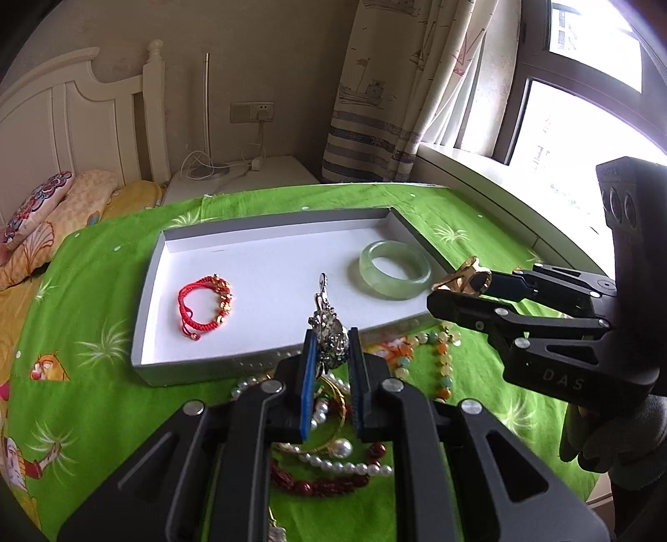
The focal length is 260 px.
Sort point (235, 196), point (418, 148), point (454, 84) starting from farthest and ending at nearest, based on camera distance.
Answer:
point (418, 148) > point (454, 84) > point (235, 196)

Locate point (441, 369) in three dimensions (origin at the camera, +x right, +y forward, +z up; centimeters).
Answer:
(9.1, 19.2, -7.9)

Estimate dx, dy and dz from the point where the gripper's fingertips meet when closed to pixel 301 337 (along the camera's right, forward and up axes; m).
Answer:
(-0.025, 0.074, -0.016)

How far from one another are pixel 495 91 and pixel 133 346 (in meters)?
1.06

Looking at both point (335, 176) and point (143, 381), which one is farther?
point (335, 176)

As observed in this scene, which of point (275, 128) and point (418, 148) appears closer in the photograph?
point (418, 148)

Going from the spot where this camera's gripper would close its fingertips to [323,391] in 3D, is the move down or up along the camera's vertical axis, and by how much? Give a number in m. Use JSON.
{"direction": "down", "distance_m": 0.043}

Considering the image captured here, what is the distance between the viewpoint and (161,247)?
233 mm

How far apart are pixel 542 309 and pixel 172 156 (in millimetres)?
1181

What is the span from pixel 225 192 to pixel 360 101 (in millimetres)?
510

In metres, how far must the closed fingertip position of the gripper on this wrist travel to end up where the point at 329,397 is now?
0.05

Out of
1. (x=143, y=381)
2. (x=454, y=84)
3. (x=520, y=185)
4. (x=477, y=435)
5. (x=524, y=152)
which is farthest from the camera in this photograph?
(x=524, y=152)

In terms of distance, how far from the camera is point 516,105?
594 millimetres

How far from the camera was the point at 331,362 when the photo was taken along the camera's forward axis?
0.398ft

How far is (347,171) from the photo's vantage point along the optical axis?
2.647 feet

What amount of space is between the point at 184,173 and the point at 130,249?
713mm

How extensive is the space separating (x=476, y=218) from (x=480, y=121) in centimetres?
50.6

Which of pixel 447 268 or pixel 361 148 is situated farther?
pixel 361 148

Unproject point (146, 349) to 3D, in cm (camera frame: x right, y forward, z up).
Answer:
(-14.3, 15.3, -5.7)

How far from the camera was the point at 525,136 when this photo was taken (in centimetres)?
65.2

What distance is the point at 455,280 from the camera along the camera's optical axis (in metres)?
0.16

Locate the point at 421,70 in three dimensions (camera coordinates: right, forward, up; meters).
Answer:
(0.244, 0.512, 0.561)

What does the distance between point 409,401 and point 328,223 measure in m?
0.27

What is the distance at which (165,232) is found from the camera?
0.24 metres

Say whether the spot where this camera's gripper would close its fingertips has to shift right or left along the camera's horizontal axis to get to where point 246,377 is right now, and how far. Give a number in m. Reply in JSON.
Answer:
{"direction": "left", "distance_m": 0.063}

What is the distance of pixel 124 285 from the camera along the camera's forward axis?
212 mm

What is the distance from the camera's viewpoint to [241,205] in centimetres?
35.4
